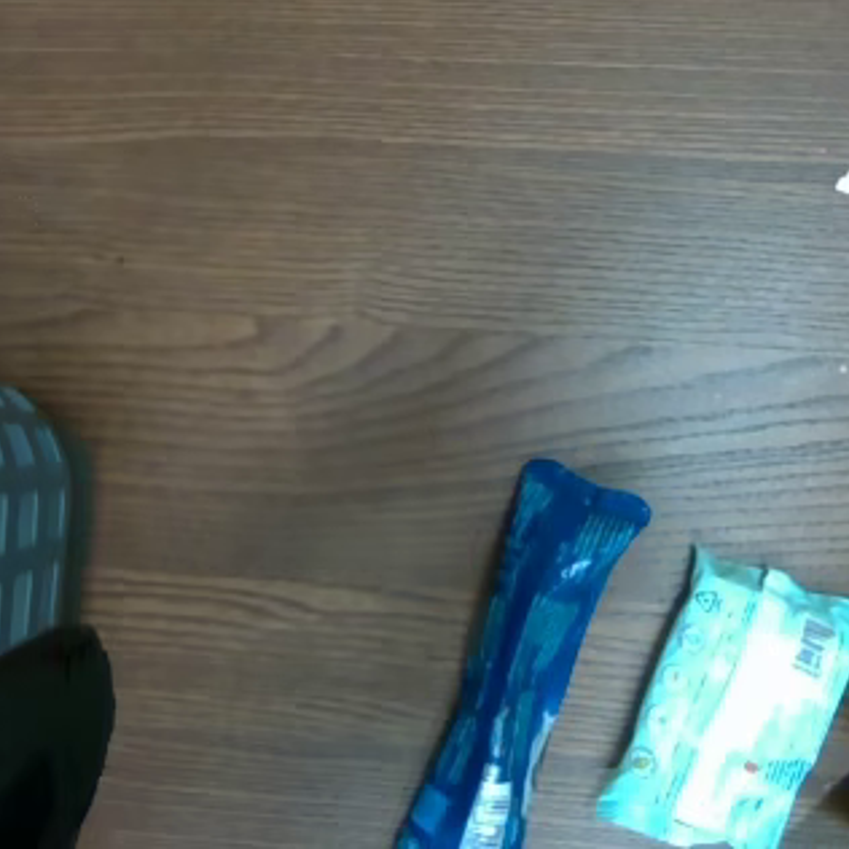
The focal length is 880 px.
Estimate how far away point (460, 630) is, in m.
0.407
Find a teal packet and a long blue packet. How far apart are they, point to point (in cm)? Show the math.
Teal packet: at (764, 643), depth: about 37.3 cm
Long blue packet: at (581, 522), depth: about 37.7 cm
Difference across the image: about 9.4 cm
Depth difference = 37.7 - 37.3 = 0.4 cm
Total distance = sqrt(difference across the image^2 + depth difference^2) = sqrt(9.4^2 + 0.4^2) = 9.4 cm
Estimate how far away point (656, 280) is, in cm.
41.5
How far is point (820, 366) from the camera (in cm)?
41.1
